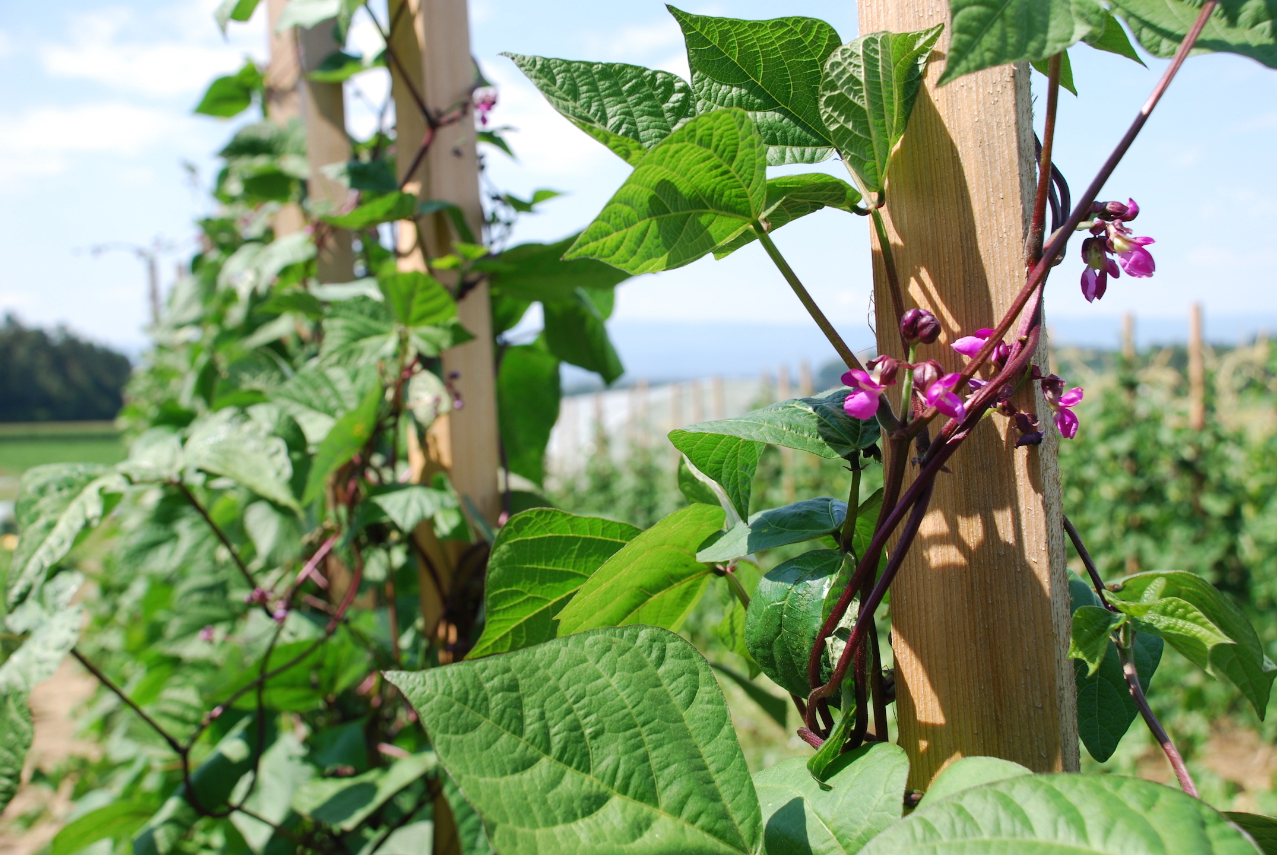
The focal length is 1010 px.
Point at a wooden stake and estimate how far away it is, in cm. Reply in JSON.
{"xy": [326, 148], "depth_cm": 103.6}
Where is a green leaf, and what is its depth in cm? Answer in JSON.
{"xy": [1064, 820], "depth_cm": 23.9}
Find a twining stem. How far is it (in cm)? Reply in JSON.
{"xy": [1045, 164], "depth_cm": 29.9}
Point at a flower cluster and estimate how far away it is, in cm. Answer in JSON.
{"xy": [1112, 246], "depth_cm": 31.2}
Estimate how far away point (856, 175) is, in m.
0.34
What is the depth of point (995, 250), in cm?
32.1
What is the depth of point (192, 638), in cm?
95.9
